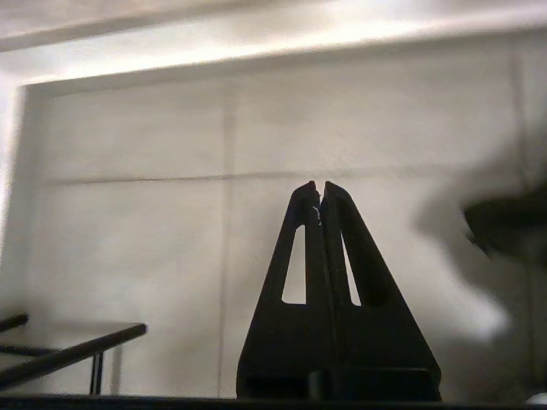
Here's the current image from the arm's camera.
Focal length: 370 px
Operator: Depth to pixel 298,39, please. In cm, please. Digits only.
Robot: 75.6
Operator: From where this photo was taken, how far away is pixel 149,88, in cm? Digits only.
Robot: 97.6
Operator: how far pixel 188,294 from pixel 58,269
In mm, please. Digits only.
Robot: 402
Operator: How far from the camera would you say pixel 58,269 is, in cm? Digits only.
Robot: 101.8
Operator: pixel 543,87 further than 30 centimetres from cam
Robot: yes
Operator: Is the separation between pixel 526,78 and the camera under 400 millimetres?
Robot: no
